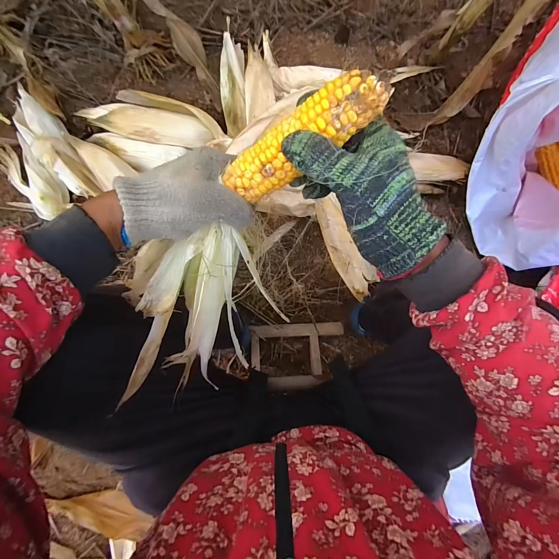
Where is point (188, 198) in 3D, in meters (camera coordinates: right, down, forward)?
(-0.071, -0.063, 0.234)

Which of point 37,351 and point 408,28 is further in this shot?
point 408,28

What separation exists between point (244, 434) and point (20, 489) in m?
0.22

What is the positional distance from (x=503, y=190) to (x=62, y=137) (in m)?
0.93

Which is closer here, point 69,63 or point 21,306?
point 21,306

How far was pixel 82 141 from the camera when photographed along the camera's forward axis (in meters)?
0.64

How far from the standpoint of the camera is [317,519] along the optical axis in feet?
0.72

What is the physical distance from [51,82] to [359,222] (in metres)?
0.78

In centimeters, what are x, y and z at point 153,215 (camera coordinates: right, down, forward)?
(-10.1, -5.1, 23.9)

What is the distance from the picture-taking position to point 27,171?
24.40 inches

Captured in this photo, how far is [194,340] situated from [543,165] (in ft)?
2.86

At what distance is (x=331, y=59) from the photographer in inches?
24.49

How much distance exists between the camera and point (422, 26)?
64.1 cm

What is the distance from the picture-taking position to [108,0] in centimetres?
48.4

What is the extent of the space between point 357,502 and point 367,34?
80.7cm

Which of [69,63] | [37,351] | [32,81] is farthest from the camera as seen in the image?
[69,63]

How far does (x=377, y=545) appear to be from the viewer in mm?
217

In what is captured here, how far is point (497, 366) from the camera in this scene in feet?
0.76

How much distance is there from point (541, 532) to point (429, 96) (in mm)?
742

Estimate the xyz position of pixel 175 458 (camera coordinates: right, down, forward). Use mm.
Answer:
(-120, 205, 346)

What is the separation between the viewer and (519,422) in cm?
23.3

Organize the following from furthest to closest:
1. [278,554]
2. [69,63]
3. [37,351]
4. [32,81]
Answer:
[69,63] > [32,81] > [37,351] > [278,554]

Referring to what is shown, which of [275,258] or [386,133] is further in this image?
[275,258]
